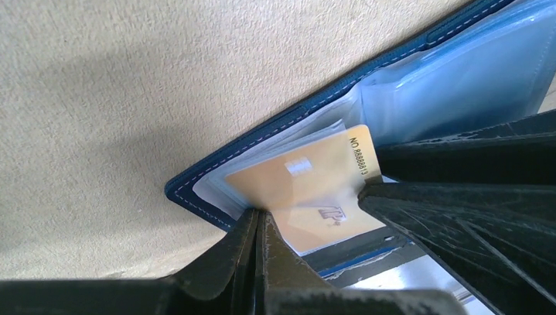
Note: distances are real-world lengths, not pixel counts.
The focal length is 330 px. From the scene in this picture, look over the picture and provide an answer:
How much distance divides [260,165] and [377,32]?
0.06m

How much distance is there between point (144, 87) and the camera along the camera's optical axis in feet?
0.28

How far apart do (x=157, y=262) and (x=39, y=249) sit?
5.0cm

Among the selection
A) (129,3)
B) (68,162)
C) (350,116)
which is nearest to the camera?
(129,3)

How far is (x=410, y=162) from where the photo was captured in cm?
13.7

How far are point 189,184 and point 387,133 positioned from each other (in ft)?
0.25

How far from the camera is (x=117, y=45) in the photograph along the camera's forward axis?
7.6 centimetres

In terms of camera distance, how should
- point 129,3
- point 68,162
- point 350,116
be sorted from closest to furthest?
point 129,3, point 68,162, point 350,116

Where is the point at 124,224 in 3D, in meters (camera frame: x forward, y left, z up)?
(0.125, 0.058, -0.026)

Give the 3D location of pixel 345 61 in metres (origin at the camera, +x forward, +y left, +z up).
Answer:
(0.105, -0.021, 0.030)

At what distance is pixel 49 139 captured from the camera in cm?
8.7

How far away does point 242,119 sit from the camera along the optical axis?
4.24 inches

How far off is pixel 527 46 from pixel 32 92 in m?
0.15

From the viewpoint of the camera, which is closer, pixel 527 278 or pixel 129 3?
pixel 129 3

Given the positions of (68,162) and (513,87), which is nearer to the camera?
(68,162)

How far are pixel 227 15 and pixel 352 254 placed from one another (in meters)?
0.20

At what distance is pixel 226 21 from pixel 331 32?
0.03 m

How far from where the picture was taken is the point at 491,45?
0.11 metres

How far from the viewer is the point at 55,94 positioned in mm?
79

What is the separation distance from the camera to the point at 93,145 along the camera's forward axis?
0.306 feet

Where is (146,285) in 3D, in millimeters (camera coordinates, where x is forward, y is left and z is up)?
(32, 13, -13)

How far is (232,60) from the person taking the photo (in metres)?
0.09
